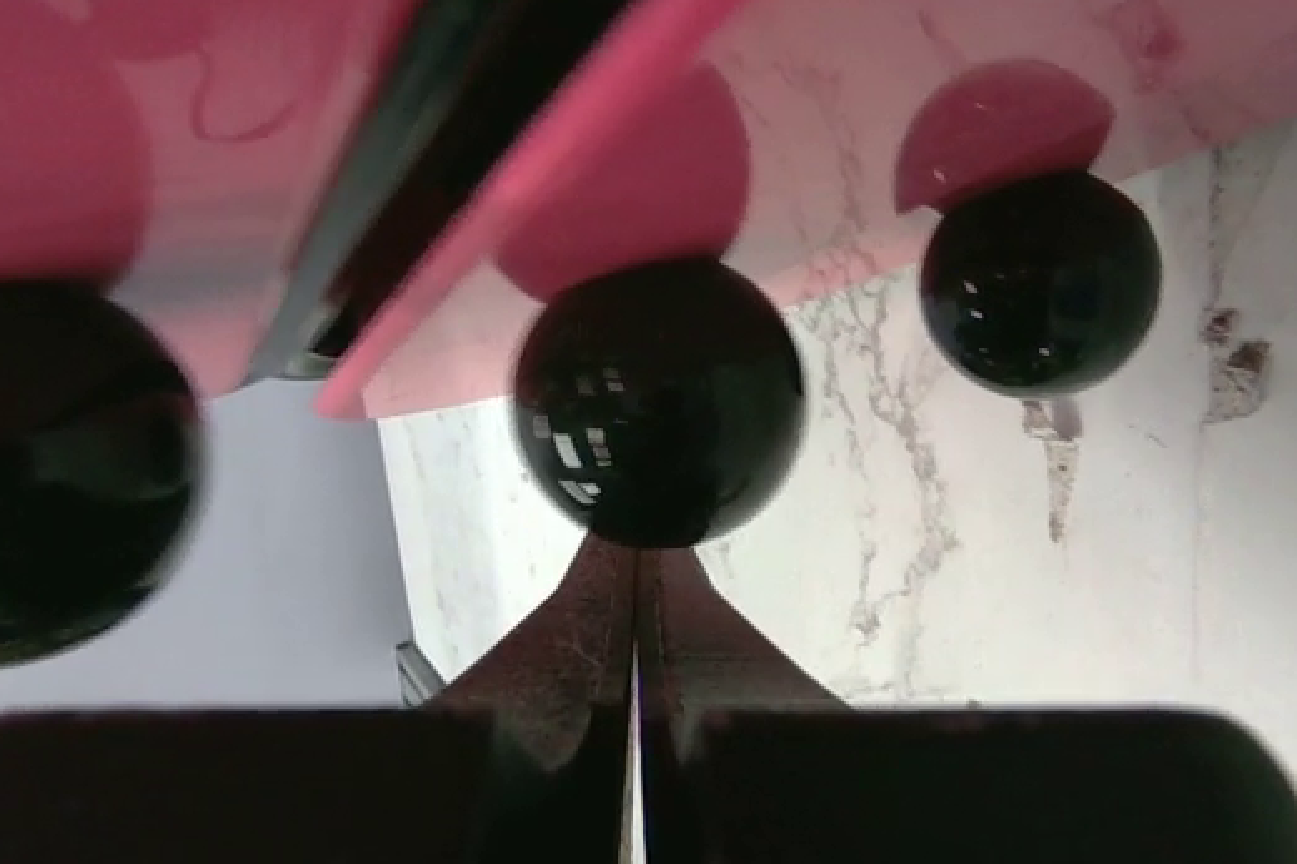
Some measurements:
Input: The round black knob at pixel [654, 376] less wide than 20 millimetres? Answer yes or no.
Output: no
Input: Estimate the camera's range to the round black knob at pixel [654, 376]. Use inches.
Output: 3.9 inches
